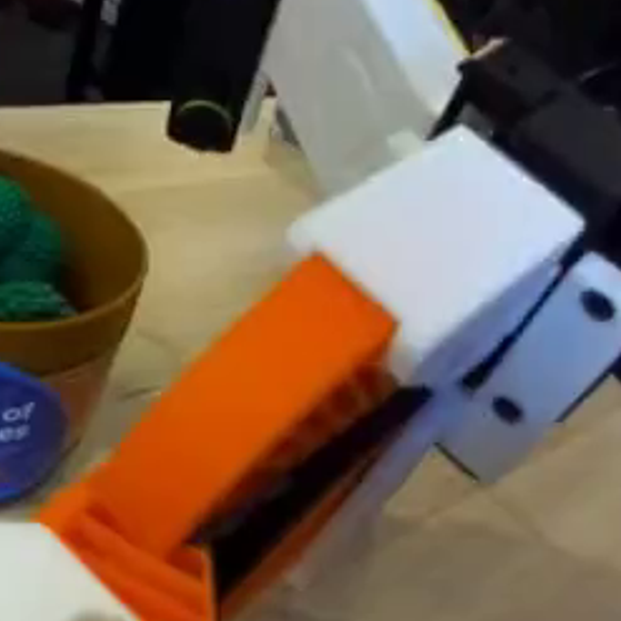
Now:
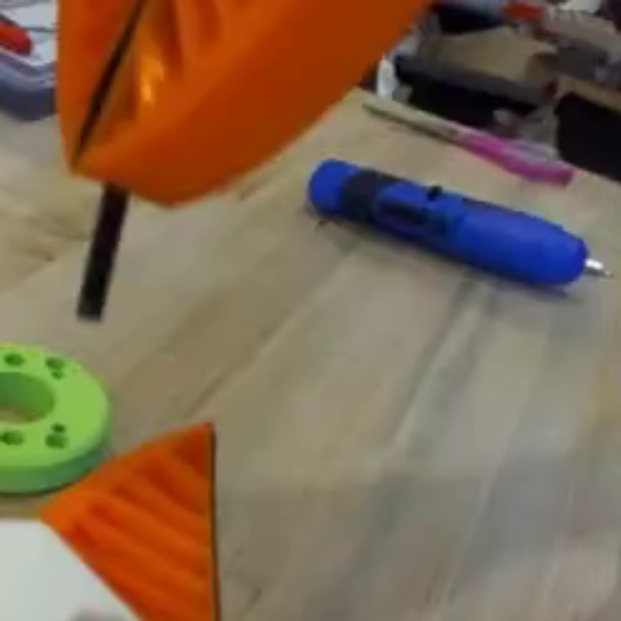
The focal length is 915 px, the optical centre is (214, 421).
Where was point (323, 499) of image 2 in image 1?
[577, 613]
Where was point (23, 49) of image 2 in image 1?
hidden
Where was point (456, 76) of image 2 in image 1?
out of view
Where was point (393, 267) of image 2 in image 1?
out of view
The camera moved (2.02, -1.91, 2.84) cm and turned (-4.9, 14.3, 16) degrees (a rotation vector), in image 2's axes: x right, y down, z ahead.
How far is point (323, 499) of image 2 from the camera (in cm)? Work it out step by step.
Match in image 1: (577, 613)
Lens distortion: small
Without the rotation = (577, 613) rotated by (4.9, -14.3, -16) degrees = (357, 455)
Parallax in y = 455 - 499 = -44 px
Pixels from centre = 455 - 421 = 34 px
Depth = (focal length × move down - pixels from centre × move ahead) / parallax = (915 × (-1.91) - 34 × 2.84) / (-44) = (-1747.65 - 96.56) / (-44) = -1844.21 / (-44) = 41.9 cm
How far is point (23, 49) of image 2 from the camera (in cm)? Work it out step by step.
Match in image 1: hidden, so can't triangulate
Depth ≈ 71.5 cm
